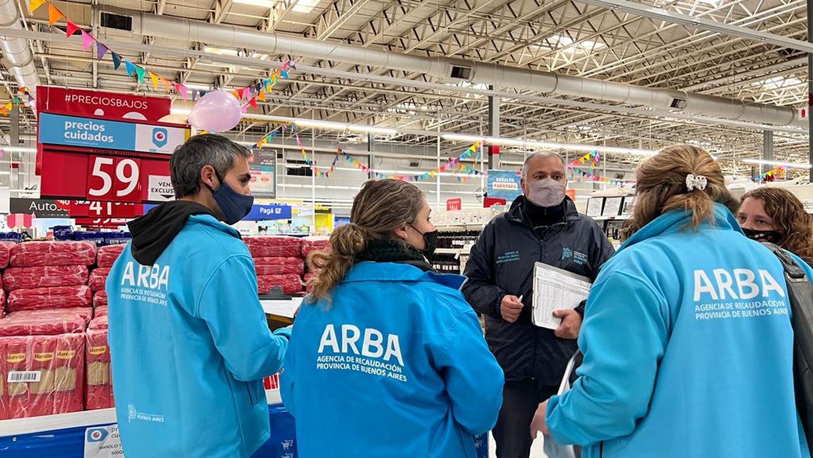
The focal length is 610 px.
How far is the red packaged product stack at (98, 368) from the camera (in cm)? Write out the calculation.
Opposite edges: (99, 316), (98, 409)
Actual span ~ 33.6 cm
Span in pixels = sqrt((99 - 98)**2 + (409 - 316)**2) = 93 px
Distance = focal length * actual span / span in pixels = 610 * 33.6 / 93 = 220.4 cm
